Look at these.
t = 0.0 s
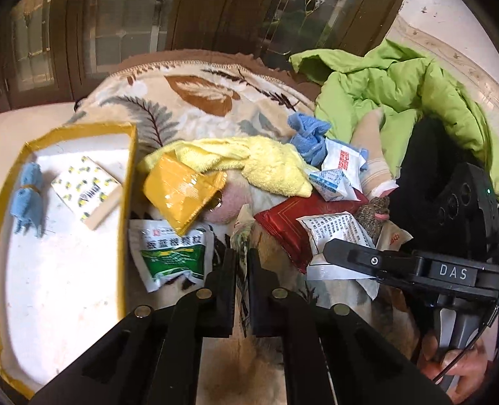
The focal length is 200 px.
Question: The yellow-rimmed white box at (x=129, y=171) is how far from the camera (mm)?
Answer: 151

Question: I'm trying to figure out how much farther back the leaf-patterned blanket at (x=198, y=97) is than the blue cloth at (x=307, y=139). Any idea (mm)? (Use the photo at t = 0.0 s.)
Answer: 45

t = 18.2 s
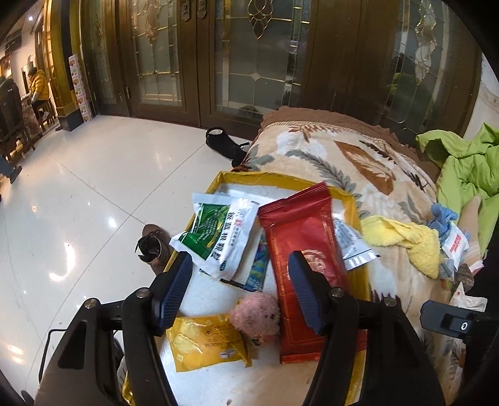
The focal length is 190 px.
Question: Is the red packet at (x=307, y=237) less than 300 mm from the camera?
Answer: yes

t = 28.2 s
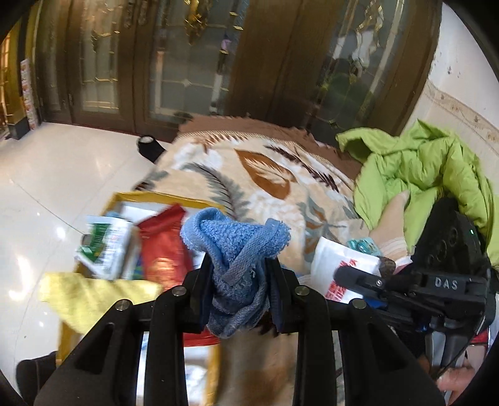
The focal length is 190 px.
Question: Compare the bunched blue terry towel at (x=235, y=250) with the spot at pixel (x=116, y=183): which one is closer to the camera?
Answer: bunched blue terry towel at (x=235, y=250)

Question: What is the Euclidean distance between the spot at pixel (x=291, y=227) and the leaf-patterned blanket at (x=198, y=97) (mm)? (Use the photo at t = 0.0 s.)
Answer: 249

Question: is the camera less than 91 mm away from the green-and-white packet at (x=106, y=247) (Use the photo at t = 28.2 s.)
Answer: no

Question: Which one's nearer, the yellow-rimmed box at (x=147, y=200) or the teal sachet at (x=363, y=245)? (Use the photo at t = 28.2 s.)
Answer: yellow-rimmed box

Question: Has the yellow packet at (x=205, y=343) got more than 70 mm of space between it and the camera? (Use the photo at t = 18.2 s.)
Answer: yes

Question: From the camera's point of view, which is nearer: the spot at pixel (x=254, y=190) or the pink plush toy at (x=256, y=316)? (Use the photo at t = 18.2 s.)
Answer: pink plush toy at (x=256, y=316)

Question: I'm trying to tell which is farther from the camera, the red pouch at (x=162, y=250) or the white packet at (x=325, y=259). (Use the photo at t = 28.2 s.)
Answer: red pouch

